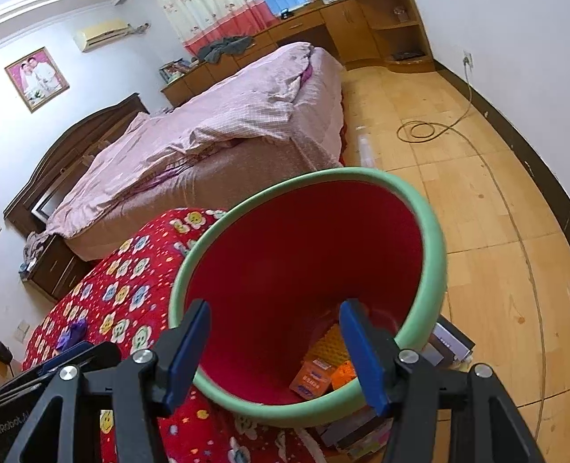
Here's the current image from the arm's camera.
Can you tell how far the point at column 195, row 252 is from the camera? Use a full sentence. The point at column 195, row 252 sits 0.28 m from the camera.
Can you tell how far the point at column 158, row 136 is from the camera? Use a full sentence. The point at column 158, row 136 sits 1.59 m from the camera.
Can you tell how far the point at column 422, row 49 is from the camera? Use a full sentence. The point at column 422, row 49 sits 1.75 m from the camera.
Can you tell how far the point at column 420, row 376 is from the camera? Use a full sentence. The point at column 420, row 376 sits 0.07 m from the camera.
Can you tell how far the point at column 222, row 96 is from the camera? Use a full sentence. The point at column 222, row 96 sits 1.43 m from the camera.
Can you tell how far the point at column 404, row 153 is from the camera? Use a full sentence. The point at column 404, row 153 sits 1.18 m from the camera.
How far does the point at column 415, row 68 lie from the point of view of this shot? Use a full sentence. The range from the camera to the point at column 415, row 68 is 1.79 m.
